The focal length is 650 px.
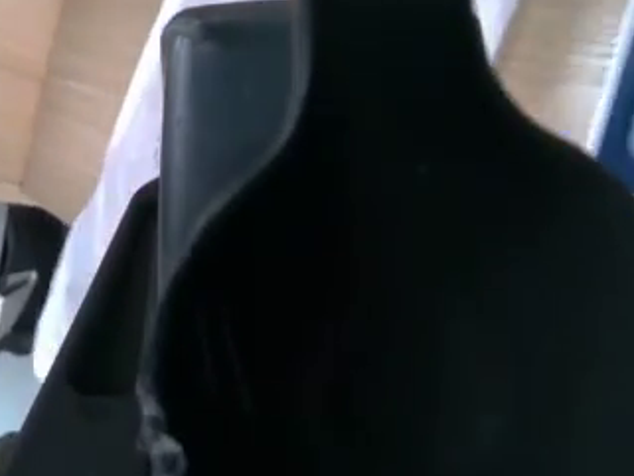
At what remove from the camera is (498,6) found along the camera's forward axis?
0.350 meters

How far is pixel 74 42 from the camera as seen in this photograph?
1.958 feet

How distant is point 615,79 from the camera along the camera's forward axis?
0.319 metres

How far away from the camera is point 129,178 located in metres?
0.400

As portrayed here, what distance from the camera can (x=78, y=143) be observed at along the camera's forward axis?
0.577 m

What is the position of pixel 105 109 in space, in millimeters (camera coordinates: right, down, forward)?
(-188, -115, 554)

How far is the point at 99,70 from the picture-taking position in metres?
0.565

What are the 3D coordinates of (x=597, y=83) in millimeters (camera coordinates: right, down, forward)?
(129, -72, 323)

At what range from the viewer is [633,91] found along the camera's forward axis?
1.030 feet

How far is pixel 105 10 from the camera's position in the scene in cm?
56.5

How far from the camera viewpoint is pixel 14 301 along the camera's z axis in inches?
61.83

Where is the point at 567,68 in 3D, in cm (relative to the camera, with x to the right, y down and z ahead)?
(11.9, -8.2, 33.1)
